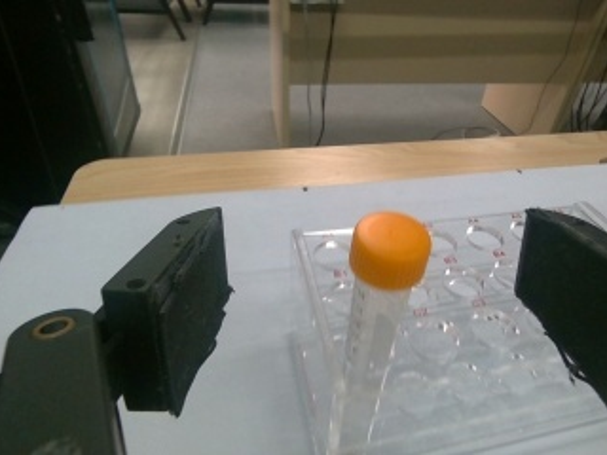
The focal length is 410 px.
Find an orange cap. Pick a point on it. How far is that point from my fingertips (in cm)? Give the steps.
Where the fingertips would meet: at (366, 234), depth ≈ 11.2 cm
Orange cap: at (389, 251), depth ≈ 10.3 cm
Ahead = object depth - fingertip depth = 10.3 - 11.2 = -0.9 cm
Right of the fingertips ≈ 0.5 cm
Down from the fingertips ≈ 0.4 cm
Total distance = √(ahead² + right² + down²) = √((-0.9)² + 0.5² + 0.4²) = 1.1 cm
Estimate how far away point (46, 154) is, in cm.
108.5
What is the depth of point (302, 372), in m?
0.208
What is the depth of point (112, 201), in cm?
30.7
